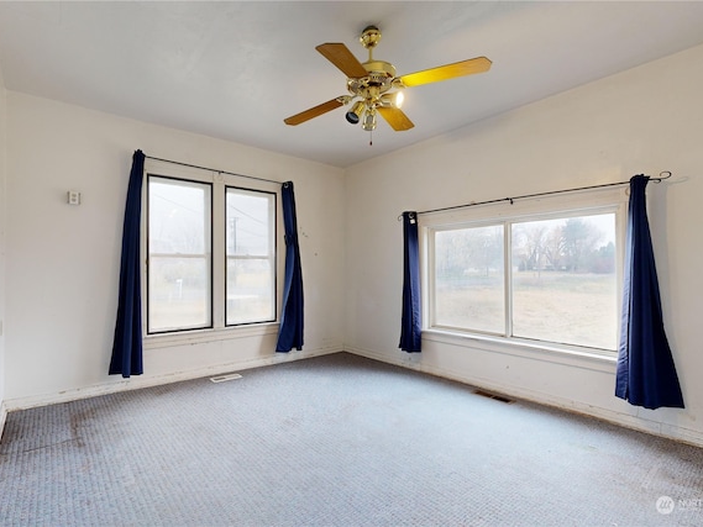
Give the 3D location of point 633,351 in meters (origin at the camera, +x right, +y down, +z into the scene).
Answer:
(1.95, 0.61, 2.70)

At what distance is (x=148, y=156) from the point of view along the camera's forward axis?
389 centimetres

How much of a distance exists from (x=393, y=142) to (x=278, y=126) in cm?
132

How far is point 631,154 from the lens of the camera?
2906mm

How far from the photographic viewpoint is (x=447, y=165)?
13.7 ft

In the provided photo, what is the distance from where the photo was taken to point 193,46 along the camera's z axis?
101 inches

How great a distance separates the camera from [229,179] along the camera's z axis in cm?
445

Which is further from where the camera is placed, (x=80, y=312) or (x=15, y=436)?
(x=80, y=312)

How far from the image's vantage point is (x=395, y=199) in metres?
4.76

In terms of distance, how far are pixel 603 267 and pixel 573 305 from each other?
40 cm

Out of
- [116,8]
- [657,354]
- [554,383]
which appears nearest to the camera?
[116,8]

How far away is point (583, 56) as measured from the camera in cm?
271

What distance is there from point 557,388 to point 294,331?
2.87 meters

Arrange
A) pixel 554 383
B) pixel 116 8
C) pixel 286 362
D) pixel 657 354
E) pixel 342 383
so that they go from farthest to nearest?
pixel 286 362
pixel 342 383
pixel 554 383
pixel 657 354
pixel 116 8

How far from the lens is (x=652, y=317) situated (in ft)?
8.79

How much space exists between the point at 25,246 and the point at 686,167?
507cm

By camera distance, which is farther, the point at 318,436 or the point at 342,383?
the point at 342,383

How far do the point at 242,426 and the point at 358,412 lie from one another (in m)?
0.92

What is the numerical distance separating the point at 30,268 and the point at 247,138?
2356mm

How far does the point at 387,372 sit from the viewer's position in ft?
14.4

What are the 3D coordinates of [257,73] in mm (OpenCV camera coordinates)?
(-698, -1416, 2906)

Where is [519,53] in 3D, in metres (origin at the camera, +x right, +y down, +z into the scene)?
(1.15, -1.43, 2.66)

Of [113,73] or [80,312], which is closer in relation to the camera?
[113,73]
